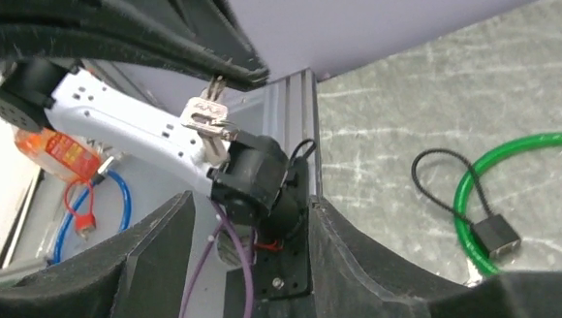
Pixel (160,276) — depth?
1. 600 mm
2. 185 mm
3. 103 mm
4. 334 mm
3
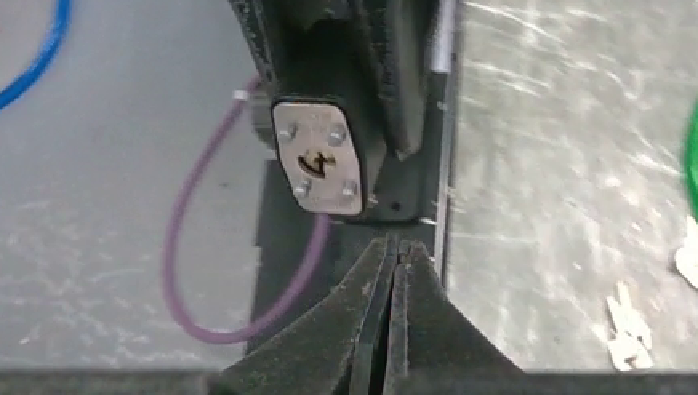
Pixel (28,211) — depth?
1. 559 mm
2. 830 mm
1
